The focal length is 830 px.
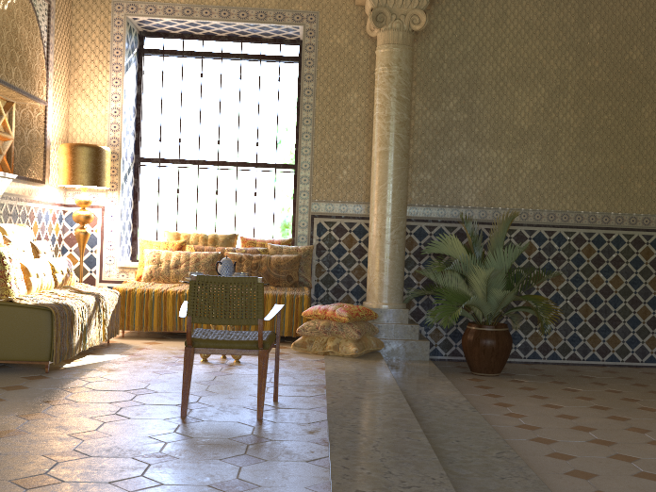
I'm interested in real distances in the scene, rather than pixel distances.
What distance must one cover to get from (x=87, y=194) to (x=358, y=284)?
457cm

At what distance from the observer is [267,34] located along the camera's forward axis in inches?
560

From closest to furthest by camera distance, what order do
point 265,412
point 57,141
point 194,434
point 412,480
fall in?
point 412,480
point 194,434
point 265,412
point 57,141

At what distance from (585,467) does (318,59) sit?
27.4 feet

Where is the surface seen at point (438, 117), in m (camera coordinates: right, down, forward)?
(1.81, -2.10, 13.57)

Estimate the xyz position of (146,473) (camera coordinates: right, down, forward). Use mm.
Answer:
(-1161, 1460, 5389)

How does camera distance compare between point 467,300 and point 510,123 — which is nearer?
point 467,300

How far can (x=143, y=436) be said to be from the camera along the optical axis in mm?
6356

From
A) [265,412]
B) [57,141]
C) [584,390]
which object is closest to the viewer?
[265,412]

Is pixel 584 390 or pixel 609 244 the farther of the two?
pixel 609 244

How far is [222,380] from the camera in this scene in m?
8.96

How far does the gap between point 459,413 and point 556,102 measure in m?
6.94

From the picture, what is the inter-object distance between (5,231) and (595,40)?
9.48 m

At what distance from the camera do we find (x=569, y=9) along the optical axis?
1357 centimetres

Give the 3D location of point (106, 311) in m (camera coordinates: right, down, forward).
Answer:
(-2.85, 0.85, 10.91)

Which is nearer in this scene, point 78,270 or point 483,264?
point 483,264

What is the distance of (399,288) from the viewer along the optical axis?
41.8 feet

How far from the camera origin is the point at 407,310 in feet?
41.3

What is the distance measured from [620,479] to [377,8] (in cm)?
806

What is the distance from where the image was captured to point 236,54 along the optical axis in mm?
14477

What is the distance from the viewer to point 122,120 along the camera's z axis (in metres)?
13.5

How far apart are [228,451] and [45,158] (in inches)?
305

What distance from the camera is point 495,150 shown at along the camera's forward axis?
13576 millimetres
